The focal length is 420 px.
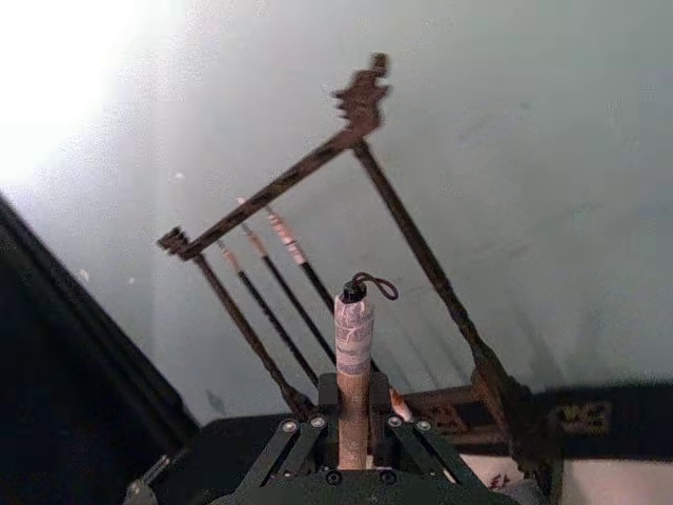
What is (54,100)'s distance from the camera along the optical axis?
26.63 inches

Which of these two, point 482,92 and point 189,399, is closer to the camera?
point 482,92

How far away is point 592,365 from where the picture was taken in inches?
16.36

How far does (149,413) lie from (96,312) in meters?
0.28

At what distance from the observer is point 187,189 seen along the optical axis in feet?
2.01

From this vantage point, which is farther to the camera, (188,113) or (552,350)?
(188,113)

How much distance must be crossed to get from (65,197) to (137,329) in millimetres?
336

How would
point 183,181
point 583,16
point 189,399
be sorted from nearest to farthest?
point 583,16 → point 183,181 → point 189,399

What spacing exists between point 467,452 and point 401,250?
0.739 feet

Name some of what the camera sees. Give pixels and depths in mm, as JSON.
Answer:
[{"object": "white-tipped handle", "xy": [354, 352], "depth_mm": 141}]

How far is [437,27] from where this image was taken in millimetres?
337

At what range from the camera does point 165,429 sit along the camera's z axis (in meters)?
1.01

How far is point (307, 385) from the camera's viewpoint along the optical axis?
0.70m

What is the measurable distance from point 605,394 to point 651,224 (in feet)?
0.59

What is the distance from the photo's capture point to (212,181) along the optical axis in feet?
1.89

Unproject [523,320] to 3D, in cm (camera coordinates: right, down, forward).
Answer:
(19.7, 7.1, 43.1)

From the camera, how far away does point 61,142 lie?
72.9cm

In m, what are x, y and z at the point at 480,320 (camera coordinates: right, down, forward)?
(0.162, 0.075, 0.459)
